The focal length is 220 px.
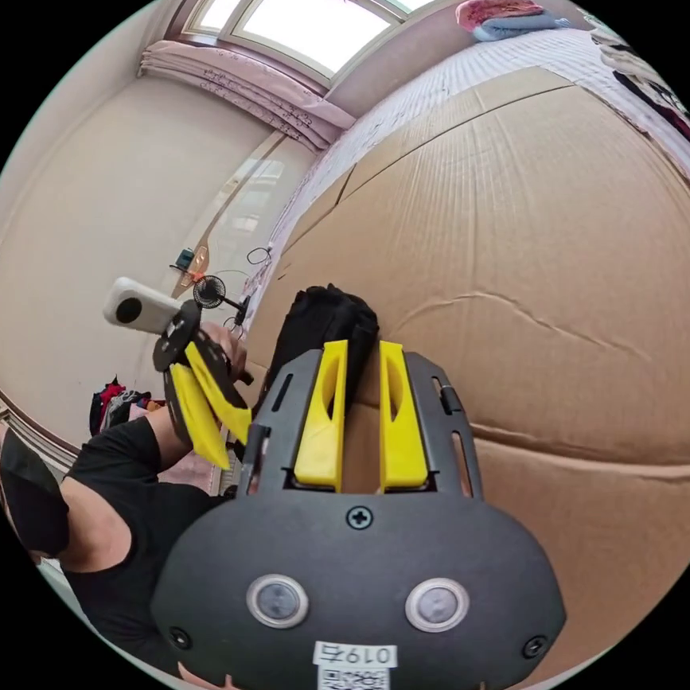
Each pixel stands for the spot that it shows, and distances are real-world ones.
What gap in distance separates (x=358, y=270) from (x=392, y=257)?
0.094m

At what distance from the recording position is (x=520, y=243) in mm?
174

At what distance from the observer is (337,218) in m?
0.686

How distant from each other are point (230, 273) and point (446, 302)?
6.905ft

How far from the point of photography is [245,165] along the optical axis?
1984mm

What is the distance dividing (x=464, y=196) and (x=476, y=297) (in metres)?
0.188

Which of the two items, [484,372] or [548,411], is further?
[484,372]

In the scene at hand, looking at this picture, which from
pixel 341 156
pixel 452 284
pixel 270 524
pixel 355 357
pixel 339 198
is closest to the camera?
pixel 270 524

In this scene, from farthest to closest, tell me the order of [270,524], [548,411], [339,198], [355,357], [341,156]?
[341,156] > [339,198] > [355,357] > [548,411] > [270,524]

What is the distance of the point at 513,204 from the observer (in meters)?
0.188

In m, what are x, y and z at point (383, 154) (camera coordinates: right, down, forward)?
(0.127, -0.678, 0.617)

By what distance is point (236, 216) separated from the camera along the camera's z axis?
1.936 m

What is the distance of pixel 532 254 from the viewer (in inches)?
6.33

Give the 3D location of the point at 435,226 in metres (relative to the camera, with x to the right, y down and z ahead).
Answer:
(0.134, -0.179, 0.291)

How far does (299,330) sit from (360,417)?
10.00 inches

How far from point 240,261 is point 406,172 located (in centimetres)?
190.2

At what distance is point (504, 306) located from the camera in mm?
175

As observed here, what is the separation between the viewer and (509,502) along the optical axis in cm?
11.5

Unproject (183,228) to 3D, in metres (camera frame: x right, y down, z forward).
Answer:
(-1.627, -1.148, 1.716)

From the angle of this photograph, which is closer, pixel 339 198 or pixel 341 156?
pixel 339 198

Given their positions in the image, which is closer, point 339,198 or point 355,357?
point 355,357

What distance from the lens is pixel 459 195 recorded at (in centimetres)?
26.9

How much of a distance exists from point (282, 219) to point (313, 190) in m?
0.554
